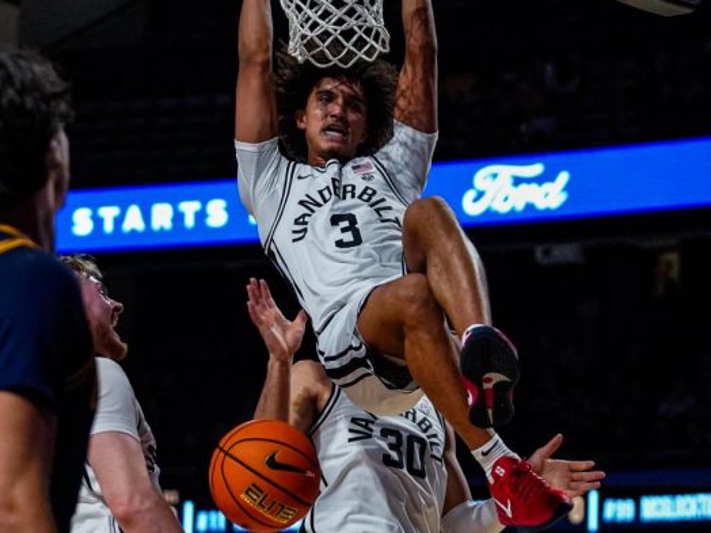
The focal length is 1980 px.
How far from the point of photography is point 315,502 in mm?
5925

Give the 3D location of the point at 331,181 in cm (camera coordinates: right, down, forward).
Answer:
(-8, -28, 641)

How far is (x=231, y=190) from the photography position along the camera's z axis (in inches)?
682

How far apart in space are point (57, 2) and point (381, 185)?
727 inches

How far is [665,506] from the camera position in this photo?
51.7 ft

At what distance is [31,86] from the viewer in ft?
9.78

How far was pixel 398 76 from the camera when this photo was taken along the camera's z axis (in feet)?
22.6

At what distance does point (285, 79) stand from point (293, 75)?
0.13 feet

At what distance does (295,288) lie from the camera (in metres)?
6.52

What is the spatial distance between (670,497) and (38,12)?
11457 millimetres

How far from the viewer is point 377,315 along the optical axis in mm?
5833

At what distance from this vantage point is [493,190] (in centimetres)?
1661

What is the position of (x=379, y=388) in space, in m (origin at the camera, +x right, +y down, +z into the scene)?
(0.07, 0.37, 6.04)

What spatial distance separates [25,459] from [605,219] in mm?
13553

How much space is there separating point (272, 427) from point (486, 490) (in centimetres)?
1058

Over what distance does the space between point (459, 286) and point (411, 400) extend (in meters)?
0.63

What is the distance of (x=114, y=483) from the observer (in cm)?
450

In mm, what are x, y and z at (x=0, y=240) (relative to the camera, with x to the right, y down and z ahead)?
(-527, -38, 2926)
